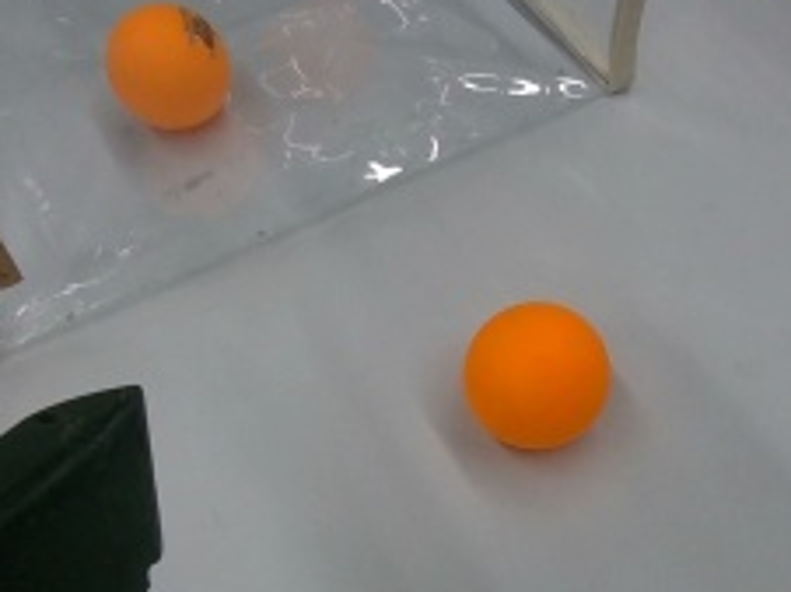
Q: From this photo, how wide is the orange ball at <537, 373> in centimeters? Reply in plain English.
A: Somewhere near 3.7 cm.
